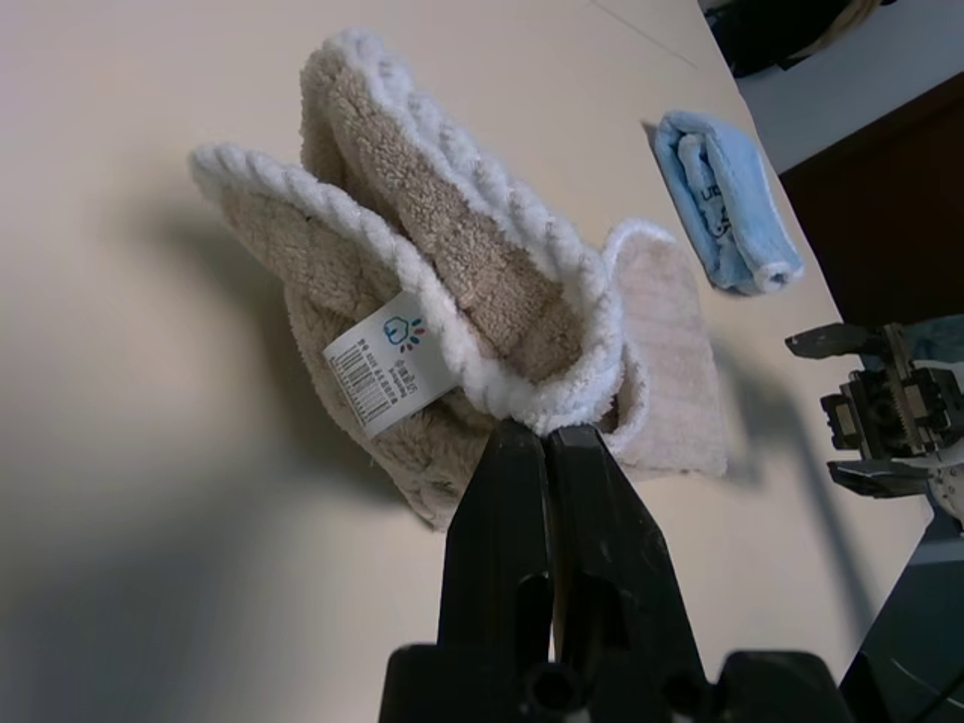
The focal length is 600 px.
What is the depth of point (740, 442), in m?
0.423
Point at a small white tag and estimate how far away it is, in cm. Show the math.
Pixel: (389, 363)
Edge pixels: (366, 318), (419, 410)
Size in the image = √((419 - 366)² + (410 - 318)²) = 106 px
Real size ≈ 2.4 cm
Distance = focal length · real size / size in the image = 600 · 2.4 / 106 = 13.6 cm
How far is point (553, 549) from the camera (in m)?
0.085
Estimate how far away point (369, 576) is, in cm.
20.4
